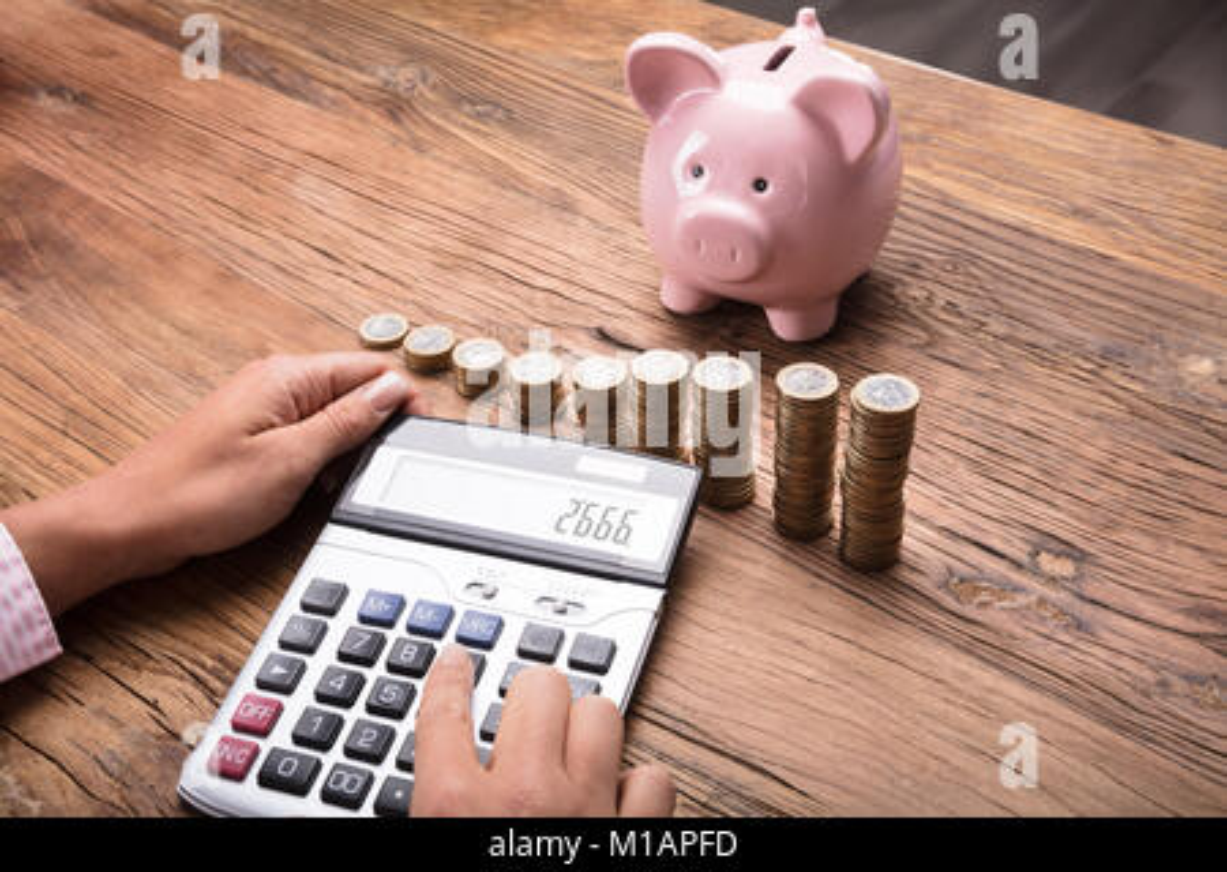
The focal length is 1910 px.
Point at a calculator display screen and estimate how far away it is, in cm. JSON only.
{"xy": [533, 505], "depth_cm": 69.6}
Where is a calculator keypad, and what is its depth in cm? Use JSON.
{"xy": [383, 693], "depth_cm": 63.7}
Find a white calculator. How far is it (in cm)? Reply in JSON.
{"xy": [437, 587], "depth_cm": 67.4}
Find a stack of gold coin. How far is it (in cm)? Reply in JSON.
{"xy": [876, 470], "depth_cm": 65.5}
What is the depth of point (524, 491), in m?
0.70
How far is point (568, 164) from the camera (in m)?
0.91
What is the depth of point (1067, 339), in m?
0.78
